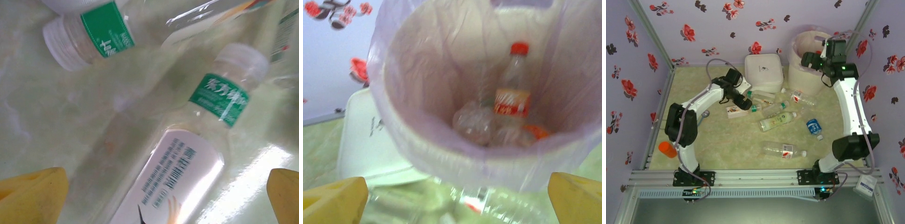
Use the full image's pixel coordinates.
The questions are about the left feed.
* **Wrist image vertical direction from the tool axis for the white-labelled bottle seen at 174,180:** Down.
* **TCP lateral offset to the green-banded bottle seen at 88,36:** Left: 6 cm.
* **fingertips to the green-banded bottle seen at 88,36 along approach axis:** 8 cm.
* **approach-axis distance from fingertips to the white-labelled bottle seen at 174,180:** 2 cm.
